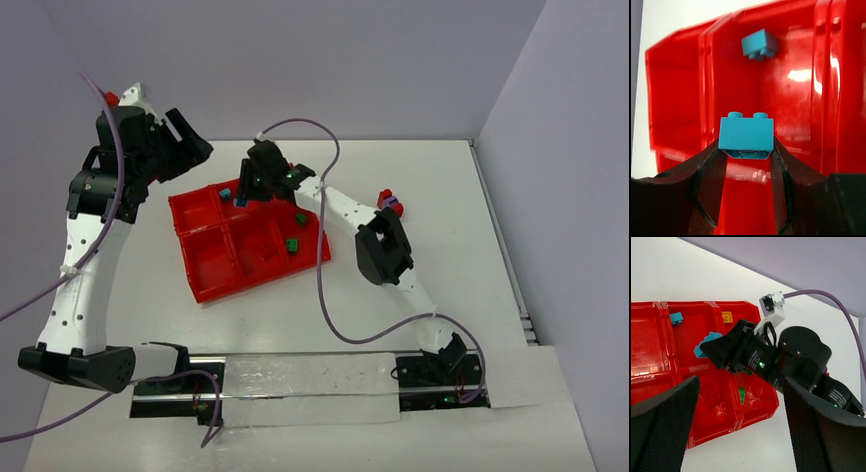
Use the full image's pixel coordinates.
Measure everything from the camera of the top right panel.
The teal-blue brick at 745,133 and the spot at pixel 814,135: which one is nearer to the camera?
The teal-blue brick at 745,133.
Find the depth of the spot at pixel 764,60.
9.2 inches.
Distance of the spot at pixel 742,140 from the lens?
4.4 inches.
From the camera, how far is the spot at pixel 865,24?
6.7 inches.
Work out how far the teal-blue brick at 745,133 is from the spot at pixel 865,24.
6.1 inches.
Quick one: depth of the spot at pixel 702,51?
7.6 inches.
